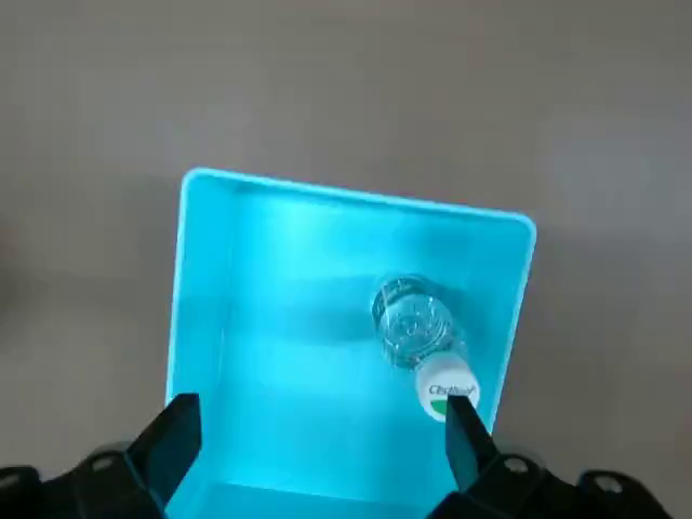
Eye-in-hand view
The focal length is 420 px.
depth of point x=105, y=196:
37.5 centimeters.
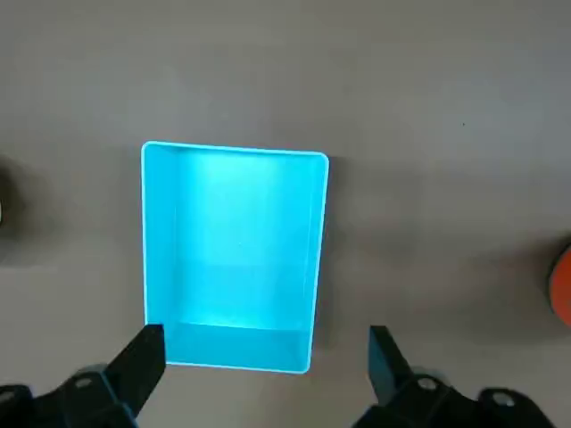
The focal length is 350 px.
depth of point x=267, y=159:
54.1 centimeters.
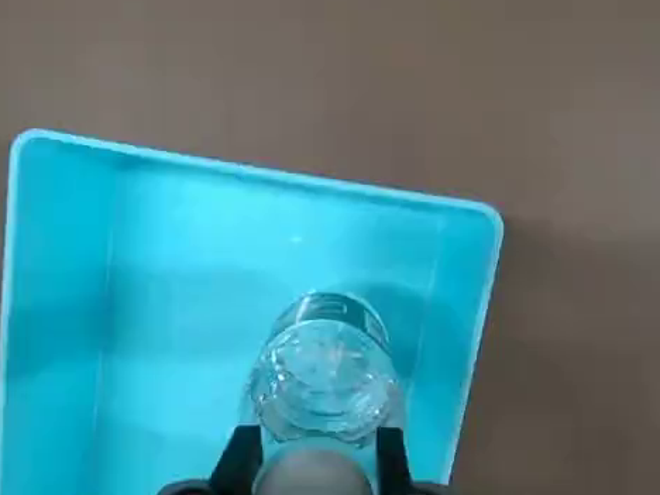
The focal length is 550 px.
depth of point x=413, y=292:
37.3 centimeters.
